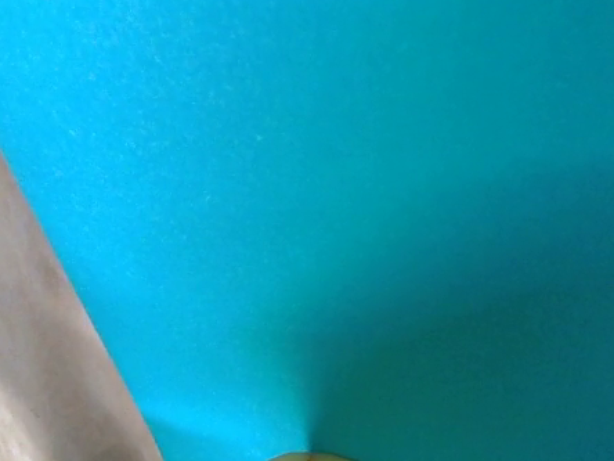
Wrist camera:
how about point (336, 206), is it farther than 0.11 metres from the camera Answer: no
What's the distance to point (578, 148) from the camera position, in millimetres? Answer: about 52 millimetres
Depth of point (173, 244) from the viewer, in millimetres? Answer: about 96 millimetres
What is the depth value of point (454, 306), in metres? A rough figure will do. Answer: about 0.07 metres
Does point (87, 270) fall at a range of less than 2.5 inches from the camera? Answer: no
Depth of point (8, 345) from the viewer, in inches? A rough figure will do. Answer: about 8 inches
